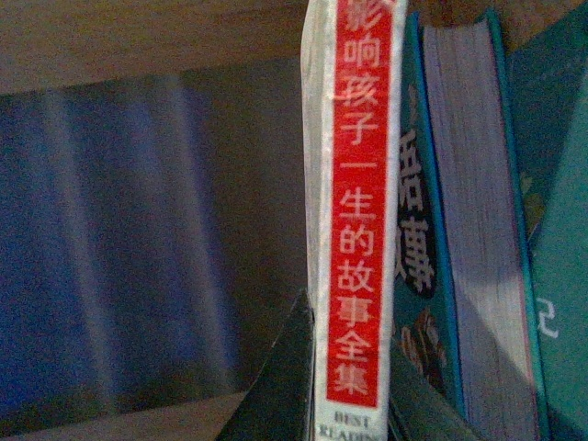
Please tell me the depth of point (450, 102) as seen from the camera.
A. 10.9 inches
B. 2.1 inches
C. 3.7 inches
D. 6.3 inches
D. 6.3 inches
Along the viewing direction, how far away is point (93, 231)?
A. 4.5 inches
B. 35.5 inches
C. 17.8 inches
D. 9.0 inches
C. 17.8 inches
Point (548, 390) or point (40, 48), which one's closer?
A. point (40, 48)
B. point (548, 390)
B. point (548, 390)
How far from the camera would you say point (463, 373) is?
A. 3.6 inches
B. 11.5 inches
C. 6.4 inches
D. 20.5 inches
C. 6.4 inches
